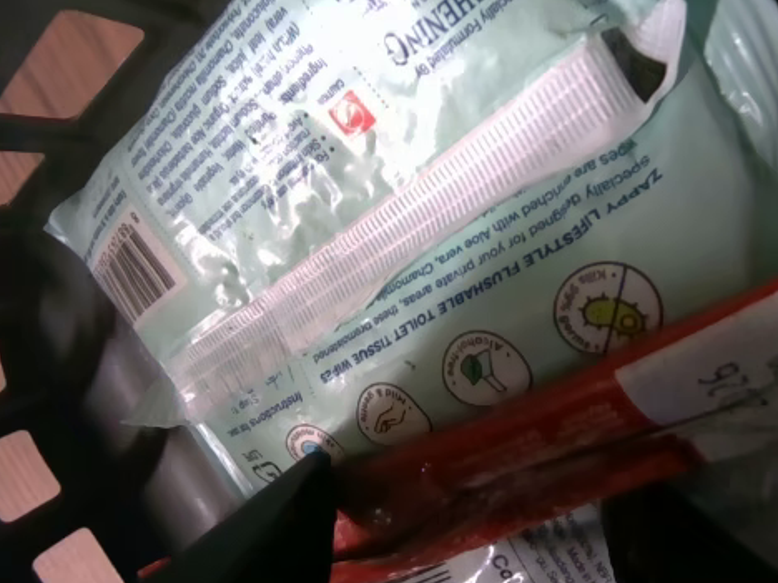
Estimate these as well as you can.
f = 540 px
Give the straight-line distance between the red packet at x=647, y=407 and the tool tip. Approx. 4.3 cm
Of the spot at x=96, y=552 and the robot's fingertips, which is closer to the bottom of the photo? The spot at x=96, y=552
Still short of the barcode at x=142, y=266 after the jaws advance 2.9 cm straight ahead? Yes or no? No
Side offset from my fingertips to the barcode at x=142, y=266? Left: 5.6 cm
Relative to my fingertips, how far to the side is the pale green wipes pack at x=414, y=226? Left: 0.6 cm
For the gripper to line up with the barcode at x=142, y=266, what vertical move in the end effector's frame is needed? Up: 3.5 cm
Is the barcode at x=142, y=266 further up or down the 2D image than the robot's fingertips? Up
